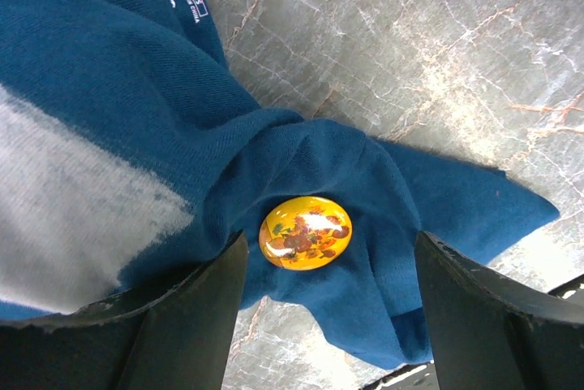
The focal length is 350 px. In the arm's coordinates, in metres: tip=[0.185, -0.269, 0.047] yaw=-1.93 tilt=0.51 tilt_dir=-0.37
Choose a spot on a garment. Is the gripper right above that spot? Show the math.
Garment: at (144, 162)
Going straight down, the gripper lands at: (331, 225)
Gap right in the picture ~ -0.047 m
Gap up in the picture ~ 0.046 m
Picture right, in the arm's axes = (cos(yaw), sin(yaw)) = (cos(-1.93), sin(-1.93)) = (-0.352, -0.936)
Picture up, in the arm's axes = (-sin(yaw), cos(yaw)) = (0.936, -0.352)
Move = gap right * picture right + gap up * picture up = -0.047 * (-0.352, -0.936) + 0.046 * (0.936, -0.352) = (0.060, 0.028) m
New position = tip + move = (0.185, -0.269) + (0.060, 0.028) = (0.245, -0.241) m
Distance to move = sqrt(0.060**2 + 0.028**2) = 0.066 m
Lined up (within 0.02 m)? 0.066 >= 0.02, so no
